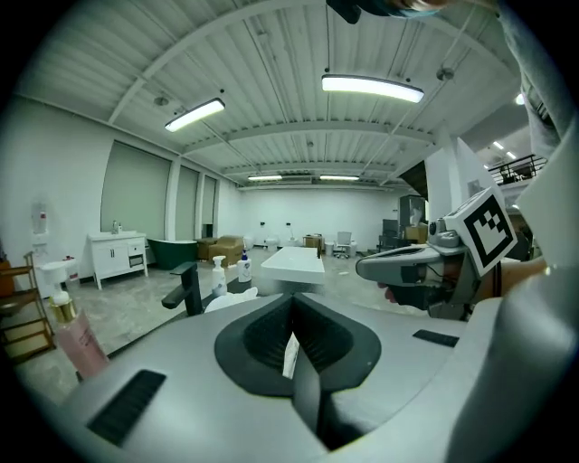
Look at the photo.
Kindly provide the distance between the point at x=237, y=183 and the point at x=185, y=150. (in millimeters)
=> 2545 millimeters
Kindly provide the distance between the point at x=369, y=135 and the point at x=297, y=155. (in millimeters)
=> 1841 millimeters
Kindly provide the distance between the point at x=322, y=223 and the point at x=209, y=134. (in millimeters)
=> 4373 millimeters
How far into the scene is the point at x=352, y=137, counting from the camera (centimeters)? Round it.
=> 234 centimeters
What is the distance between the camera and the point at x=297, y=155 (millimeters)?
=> 3396 millimeters
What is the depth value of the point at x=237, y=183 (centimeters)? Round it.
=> 507 centimeters
